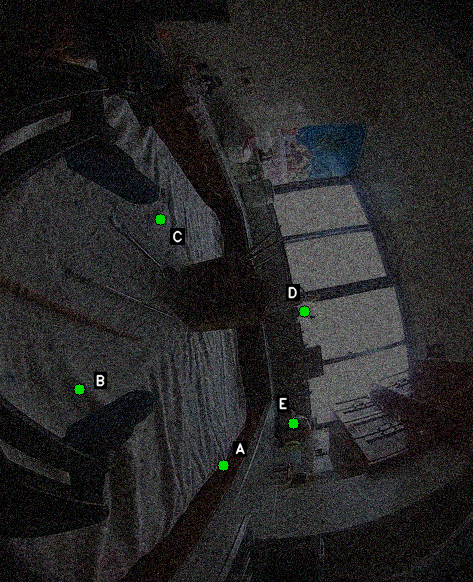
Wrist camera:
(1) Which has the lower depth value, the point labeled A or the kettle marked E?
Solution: point labeled A
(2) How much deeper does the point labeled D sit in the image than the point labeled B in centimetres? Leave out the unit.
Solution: 191.6
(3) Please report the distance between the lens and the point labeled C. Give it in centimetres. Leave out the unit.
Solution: 40.9
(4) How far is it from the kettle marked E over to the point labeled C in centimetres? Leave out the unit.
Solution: 147.6
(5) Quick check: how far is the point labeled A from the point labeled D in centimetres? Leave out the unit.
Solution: 178.2
